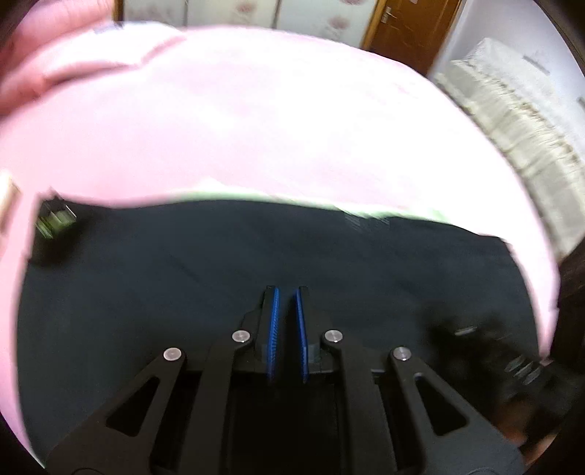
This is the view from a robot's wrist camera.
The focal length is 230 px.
What's the z-distance of the spot @ (234,195) from the camera (m)? Leave out the unit. 0.164
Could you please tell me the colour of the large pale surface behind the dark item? The large surface behind the dark item is pale pink.
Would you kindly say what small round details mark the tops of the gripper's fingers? Silvery screw heads
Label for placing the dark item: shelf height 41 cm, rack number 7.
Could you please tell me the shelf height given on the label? 41 cm
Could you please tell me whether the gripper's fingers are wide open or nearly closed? Nearly closed
Find the depth of the surface at (385,320). (in m) Leave out the unit. 0.131
